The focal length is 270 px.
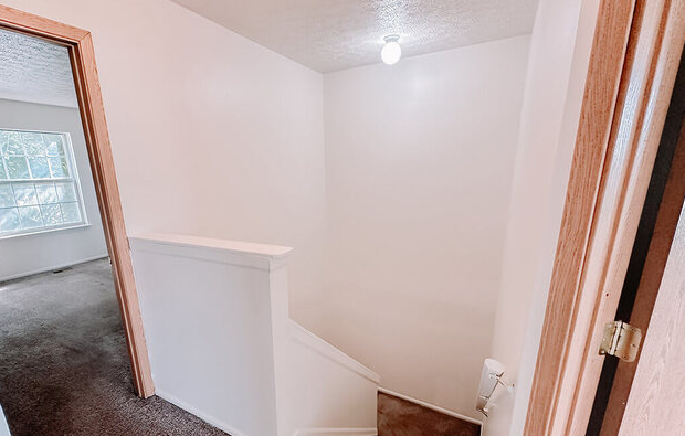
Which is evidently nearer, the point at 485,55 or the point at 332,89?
the point at 485,55

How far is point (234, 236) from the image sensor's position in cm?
228

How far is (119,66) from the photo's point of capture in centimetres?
150

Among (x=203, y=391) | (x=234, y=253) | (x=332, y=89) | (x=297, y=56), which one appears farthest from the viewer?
(x=332, y=89)

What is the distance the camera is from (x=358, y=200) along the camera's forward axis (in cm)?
306

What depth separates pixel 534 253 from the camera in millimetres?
958

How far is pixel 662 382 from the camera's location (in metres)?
0.58

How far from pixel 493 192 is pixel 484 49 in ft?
3.99

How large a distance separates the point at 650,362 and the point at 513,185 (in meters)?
1.87

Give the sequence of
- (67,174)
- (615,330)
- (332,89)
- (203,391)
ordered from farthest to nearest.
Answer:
(67,174)
(332,89)
(203,391)
(615,330)

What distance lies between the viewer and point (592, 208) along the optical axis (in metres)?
0.58

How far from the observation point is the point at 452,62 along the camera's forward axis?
2.39m

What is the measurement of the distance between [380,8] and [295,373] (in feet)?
7.43

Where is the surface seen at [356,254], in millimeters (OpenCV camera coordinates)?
(170, 437, 3175)

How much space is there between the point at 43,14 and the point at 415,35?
86.9 inches

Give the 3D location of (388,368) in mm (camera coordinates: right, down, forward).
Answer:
(551, 1790, 3156)

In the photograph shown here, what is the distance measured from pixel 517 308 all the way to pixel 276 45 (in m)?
2.56

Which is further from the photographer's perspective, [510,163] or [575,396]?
[510,163]

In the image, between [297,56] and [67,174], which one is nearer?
[297,56]

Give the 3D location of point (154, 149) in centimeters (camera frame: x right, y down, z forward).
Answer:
(-116, -42, 167)

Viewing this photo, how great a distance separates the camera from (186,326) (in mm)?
1473

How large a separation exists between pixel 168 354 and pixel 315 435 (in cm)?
101

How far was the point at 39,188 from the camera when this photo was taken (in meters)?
4.24
